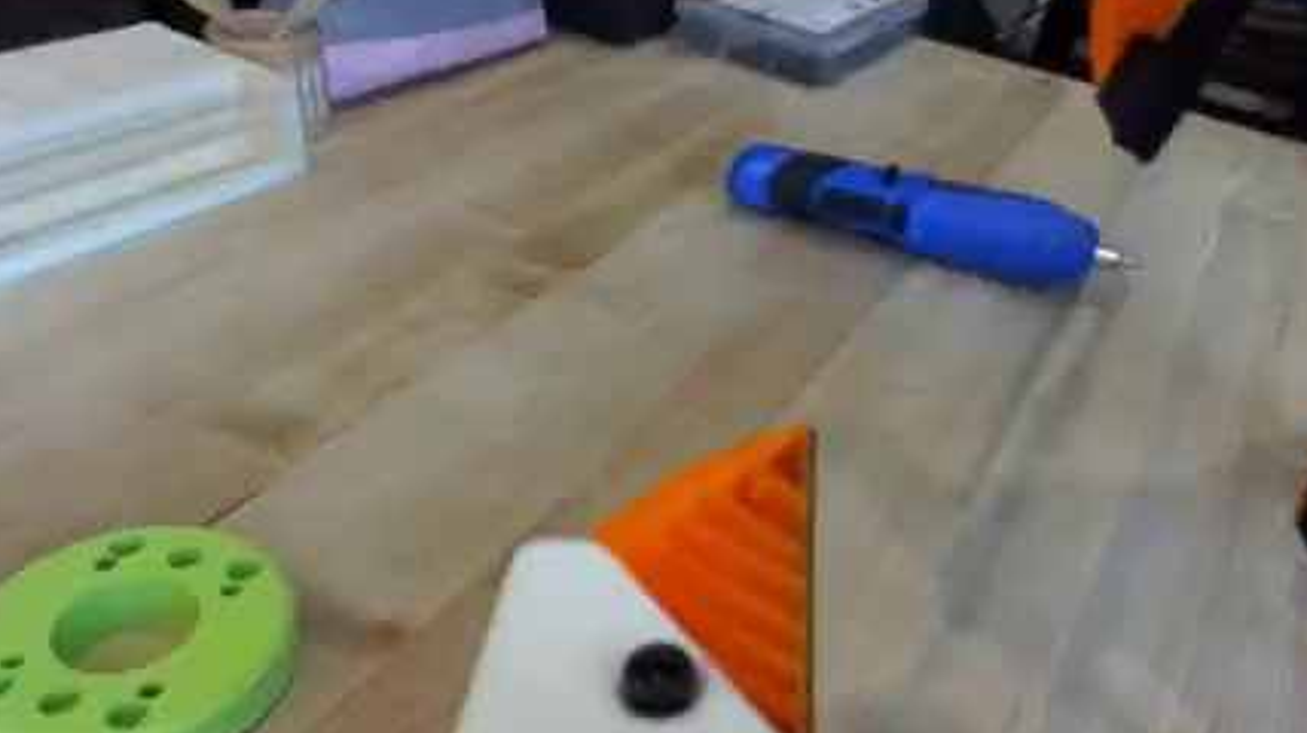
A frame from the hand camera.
check: width of the screwdriver < 9 centimeters?
A) No B) Yes
Answer: B
What does the screwdriver measure lengthwise?
A) 89.7 centimeters B) 23.3 centimeters C) 11.9 centimeters D) 45.7 centimeters
Answer: B
How far is the screwdriver from where the picture was taken?
A) 59.8 centimeters B) 25.9 centimeters C) 39.3 centimeters D) 91.0 centimeters
Answer: A
